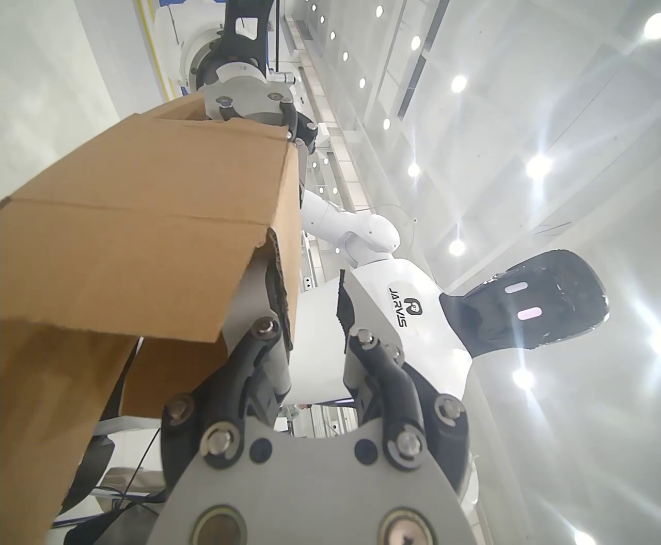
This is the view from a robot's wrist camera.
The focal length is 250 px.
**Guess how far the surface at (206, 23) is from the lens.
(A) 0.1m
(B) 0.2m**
(B)

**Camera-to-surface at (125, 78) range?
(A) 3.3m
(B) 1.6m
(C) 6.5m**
(B)

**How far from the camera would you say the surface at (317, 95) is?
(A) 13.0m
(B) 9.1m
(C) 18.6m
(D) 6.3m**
(D)

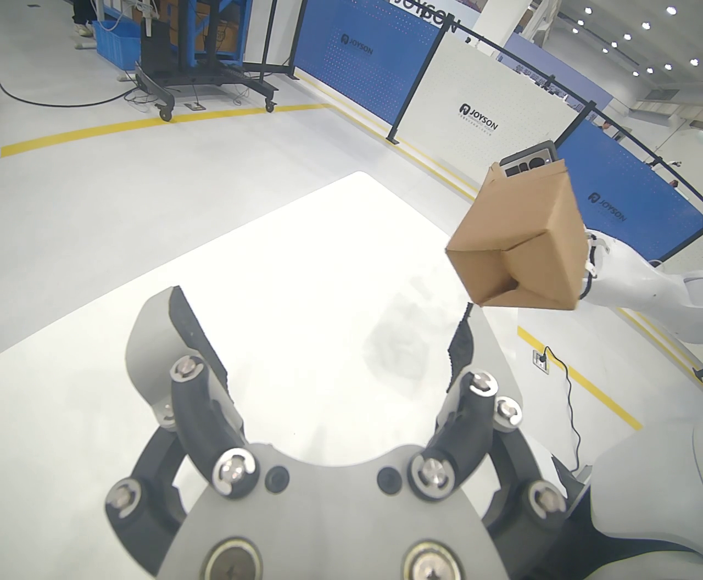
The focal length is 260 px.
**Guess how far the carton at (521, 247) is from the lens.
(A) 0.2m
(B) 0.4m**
(A)

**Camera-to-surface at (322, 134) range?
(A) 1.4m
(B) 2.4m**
(B)

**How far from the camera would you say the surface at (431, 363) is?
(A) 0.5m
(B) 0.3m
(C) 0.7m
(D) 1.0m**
(A)

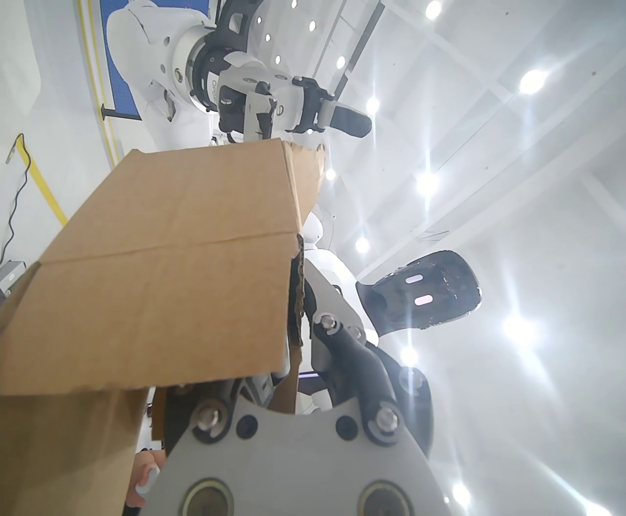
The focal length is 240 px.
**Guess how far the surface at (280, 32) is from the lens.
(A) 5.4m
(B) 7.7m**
(A)

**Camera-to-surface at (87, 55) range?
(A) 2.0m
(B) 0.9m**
(A)

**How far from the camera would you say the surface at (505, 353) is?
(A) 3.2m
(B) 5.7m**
(A)

